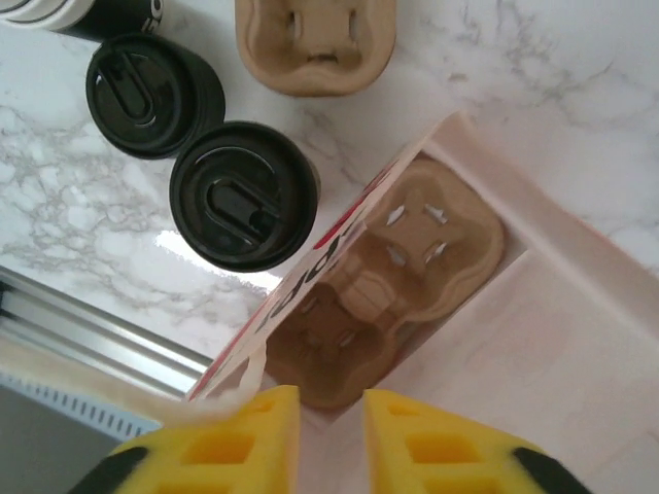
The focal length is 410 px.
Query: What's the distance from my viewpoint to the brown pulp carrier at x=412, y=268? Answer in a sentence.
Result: In this image, the depth of the brown pulp carrier at x=412, y=268 is roughly 0.337 m.
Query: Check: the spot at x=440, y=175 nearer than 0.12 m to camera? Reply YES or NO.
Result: NO
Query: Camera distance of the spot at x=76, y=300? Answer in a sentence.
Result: The spot at x=76, y=300 sits 0.401 m from the camera.
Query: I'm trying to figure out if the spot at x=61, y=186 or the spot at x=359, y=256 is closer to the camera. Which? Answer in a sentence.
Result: When the spot at x=61, y=186 and the spot at x=359, y=256 are compared by distance to the camera, the closer is the spot at x=359, y=256.
